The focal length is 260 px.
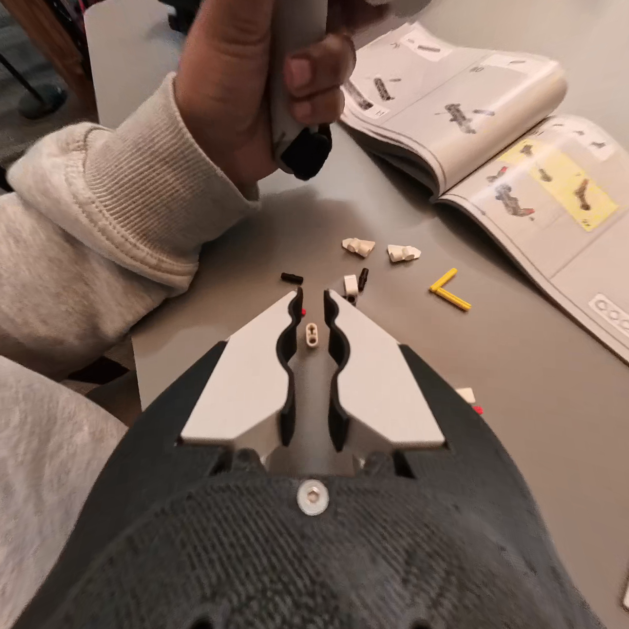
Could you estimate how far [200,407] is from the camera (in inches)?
2.80

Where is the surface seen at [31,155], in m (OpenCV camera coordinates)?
(-0.153, -0.086, 0.143)

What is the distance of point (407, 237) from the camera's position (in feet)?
0.66

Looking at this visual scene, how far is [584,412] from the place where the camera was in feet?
0.50

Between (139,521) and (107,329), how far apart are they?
0.18 m

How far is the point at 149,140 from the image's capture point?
133 millimetres

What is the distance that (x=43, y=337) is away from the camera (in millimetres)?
178

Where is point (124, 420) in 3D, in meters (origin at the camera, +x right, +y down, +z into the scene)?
(-0.180, 0.101, 0.250)

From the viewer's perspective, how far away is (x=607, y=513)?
13.7 centimetres

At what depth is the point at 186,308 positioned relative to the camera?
19.7 centimetres

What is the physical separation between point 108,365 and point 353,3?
0.47 meters

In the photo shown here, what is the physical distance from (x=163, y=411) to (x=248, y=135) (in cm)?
15.0

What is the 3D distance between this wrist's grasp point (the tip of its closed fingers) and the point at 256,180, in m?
0.09

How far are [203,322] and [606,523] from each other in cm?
25.8

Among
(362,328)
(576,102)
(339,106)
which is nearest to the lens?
(362,328)

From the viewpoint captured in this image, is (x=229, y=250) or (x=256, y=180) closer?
(x=256, y=180)

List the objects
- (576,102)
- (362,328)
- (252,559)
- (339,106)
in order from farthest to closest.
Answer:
(576,102) → (339,106) → (362,328) → (252,559)

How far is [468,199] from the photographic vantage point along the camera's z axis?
0.614 ft

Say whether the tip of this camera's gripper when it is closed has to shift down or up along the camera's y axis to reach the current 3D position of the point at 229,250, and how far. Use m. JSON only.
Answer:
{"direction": "up", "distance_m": 0.037}

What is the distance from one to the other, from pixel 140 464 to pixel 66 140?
18.7 cm

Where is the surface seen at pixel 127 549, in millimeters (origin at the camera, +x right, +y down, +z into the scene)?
(-31, 39, 43)

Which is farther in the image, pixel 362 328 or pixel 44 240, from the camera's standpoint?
pixel 44 240

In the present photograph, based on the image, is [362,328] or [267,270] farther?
[267,270]

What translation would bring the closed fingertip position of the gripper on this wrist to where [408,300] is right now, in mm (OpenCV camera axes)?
(66, 4, 31)

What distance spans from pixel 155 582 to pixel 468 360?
0.18 metres

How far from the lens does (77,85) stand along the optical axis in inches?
49.32

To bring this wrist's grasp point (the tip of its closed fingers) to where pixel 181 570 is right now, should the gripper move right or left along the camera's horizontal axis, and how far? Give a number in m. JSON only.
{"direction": "left", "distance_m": 0.021}
